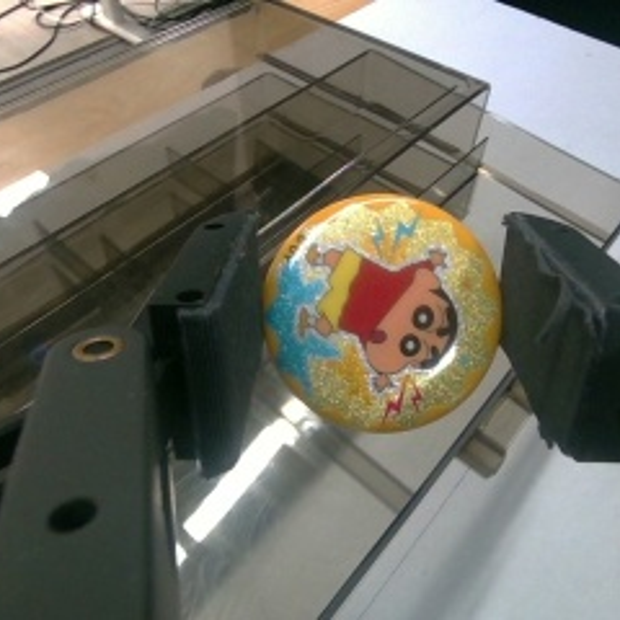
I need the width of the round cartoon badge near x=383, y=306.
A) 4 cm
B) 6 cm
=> A) 4 cm
